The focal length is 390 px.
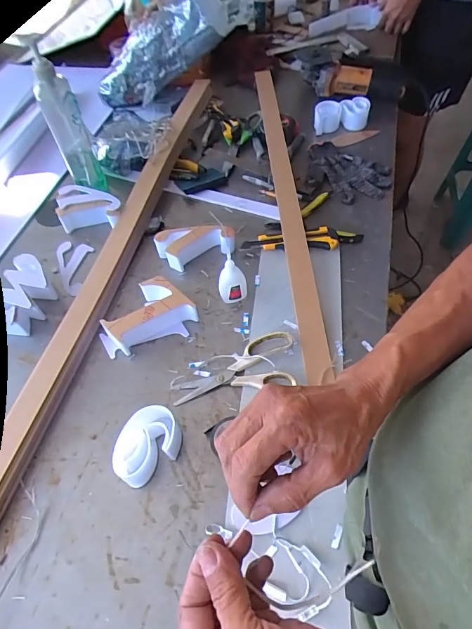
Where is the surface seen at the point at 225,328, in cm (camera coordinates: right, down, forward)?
(-1.7, 2.3, 61.6)

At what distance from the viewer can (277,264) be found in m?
0.683

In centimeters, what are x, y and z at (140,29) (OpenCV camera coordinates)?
(-23.2, -69.7, 95.6)

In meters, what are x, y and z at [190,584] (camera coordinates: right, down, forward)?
(-0.031, 0.182, 0.264)

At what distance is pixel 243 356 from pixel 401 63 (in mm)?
1050

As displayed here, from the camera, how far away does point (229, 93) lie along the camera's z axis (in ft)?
3.381

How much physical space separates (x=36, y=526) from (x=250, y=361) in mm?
333

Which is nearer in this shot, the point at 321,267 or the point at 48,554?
the point at 48,554

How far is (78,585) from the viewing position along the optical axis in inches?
17.05

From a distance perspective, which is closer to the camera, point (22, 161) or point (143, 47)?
point (22, 161)

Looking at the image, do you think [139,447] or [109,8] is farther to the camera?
[109,8]

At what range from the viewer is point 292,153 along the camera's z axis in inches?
32.97

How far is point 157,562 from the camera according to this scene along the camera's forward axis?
1.441 ft

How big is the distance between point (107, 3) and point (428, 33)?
62.06 inches

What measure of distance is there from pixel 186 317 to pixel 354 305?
26.9 cm

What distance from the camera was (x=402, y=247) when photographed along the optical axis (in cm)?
156.3

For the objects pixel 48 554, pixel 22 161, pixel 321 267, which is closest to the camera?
pixel 48 554

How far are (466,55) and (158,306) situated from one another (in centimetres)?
124.1

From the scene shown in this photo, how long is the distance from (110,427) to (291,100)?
921mm

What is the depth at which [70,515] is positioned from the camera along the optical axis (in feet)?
1.554

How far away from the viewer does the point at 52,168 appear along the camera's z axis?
850mm

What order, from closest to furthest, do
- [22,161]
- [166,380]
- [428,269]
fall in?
1. [166,380]
2. [22,161]
3. [428,269]

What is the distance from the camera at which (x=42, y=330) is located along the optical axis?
2.114 feet
